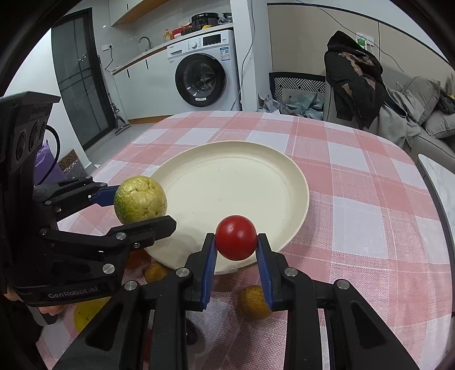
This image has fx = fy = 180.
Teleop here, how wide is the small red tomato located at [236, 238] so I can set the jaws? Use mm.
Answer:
I'd put it at 26 mm.
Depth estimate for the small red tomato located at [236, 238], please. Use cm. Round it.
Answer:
Depth: 10 cm.
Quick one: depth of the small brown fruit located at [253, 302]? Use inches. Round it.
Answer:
4 in.
